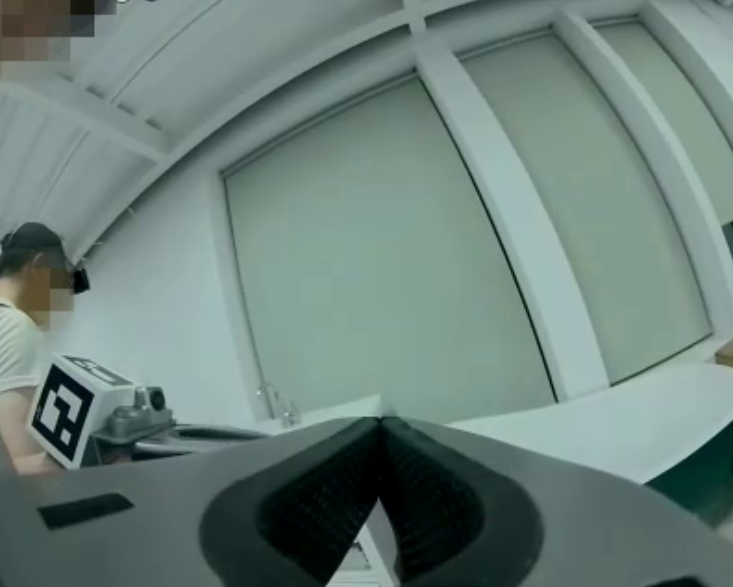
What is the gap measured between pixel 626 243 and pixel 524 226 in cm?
64.6

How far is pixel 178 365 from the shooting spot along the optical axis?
1811 millimetres

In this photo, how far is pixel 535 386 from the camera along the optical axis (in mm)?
1272

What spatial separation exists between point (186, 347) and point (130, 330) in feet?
2.82

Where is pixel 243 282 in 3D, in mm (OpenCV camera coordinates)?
(-860, -74, 1867)

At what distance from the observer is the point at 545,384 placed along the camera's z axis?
1259 mm

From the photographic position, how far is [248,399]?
160.1cm

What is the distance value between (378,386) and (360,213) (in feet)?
3.31

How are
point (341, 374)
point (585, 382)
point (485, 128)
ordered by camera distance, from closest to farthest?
1. point (585, 382)
2. point (485, 128)
3. point (341, 374)

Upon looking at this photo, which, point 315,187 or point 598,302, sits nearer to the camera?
point 598,302

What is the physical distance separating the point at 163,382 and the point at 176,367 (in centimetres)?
23.2

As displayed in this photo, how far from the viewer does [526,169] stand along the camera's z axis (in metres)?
1.34

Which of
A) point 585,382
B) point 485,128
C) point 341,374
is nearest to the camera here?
point 585,382

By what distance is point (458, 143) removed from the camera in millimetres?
1432

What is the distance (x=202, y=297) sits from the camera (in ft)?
5.76

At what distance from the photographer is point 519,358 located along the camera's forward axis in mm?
1310

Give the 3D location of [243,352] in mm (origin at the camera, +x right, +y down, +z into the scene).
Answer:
(-787, 381, 1697)

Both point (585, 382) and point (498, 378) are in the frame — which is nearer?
point (585, 382)

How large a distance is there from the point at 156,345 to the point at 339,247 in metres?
1.68

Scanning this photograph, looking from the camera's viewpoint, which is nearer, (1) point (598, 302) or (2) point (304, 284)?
(1) point (598, 302)

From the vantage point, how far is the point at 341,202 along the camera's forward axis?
1668mm

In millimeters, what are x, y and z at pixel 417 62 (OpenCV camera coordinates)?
(310, -1462, 1433)

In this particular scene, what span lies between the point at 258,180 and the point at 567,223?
2.02 metres
